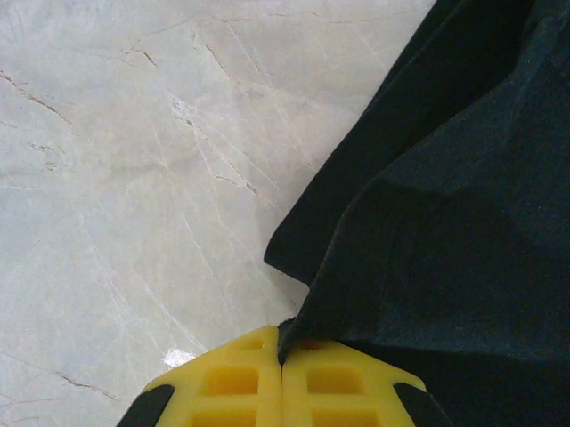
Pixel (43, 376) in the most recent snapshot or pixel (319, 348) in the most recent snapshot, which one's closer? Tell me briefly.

Pixel (319, 348) in the most recent snapshot is in front.

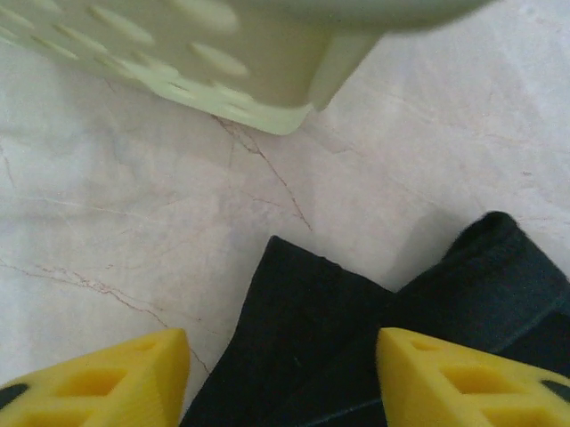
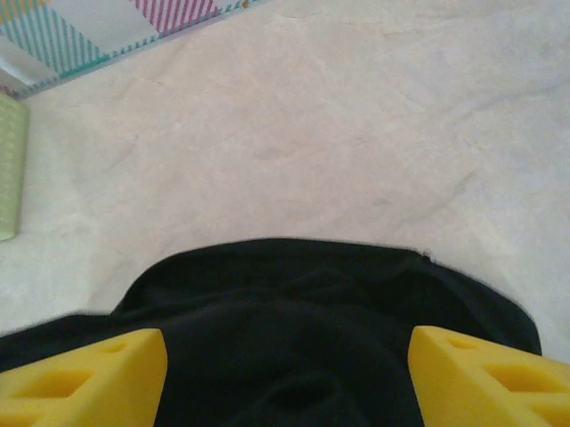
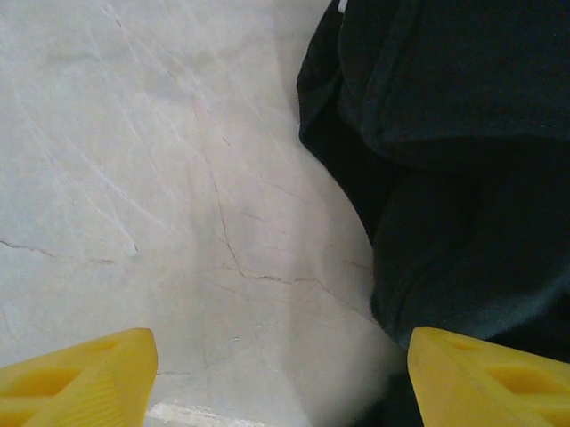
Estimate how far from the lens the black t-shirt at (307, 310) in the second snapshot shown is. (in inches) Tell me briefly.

4 inches, roughly.

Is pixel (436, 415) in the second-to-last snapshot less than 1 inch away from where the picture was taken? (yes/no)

No

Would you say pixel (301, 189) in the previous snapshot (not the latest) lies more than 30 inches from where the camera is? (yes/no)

No

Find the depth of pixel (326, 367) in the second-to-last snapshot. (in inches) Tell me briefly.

Estimated at 10 inches.

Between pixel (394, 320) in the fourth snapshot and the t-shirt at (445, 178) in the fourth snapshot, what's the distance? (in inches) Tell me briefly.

It comes to 2 inches.

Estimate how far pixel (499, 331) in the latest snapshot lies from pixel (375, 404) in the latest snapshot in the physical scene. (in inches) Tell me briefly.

~3 inches

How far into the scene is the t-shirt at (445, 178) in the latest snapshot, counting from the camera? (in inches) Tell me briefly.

Looks like 5 inches.

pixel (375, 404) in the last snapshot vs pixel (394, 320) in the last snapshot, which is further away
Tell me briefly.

Pixel (375, 404) in the last snapshot, I'd say.

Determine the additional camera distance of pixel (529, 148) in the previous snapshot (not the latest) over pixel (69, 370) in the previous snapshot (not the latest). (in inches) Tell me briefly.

8 inches more distance.

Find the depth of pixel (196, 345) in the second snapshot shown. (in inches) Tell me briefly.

That's 4 inches.

